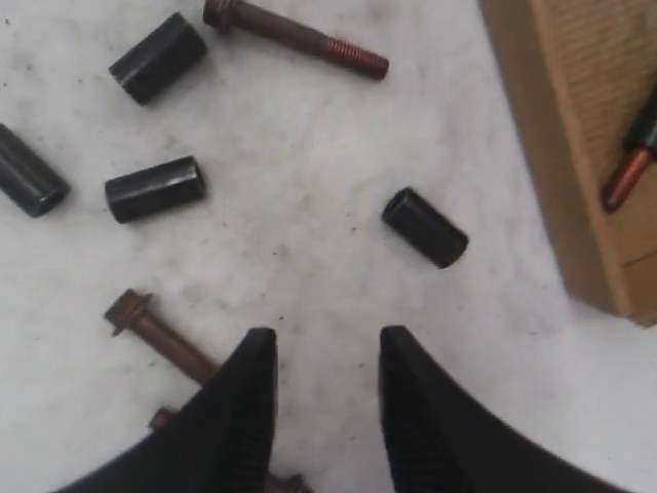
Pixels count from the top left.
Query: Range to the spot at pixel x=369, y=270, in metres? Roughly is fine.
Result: about 0.22 metres
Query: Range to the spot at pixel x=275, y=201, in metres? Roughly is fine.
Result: about 0.21 metres
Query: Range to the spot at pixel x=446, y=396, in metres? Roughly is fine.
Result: about 0.08 metres
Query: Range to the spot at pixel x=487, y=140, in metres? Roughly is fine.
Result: about 0.22 metres
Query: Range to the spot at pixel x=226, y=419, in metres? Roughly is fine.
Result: about 0.08 metres
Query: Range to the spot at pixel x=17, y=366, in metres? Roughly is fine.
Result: about 0.20 metres
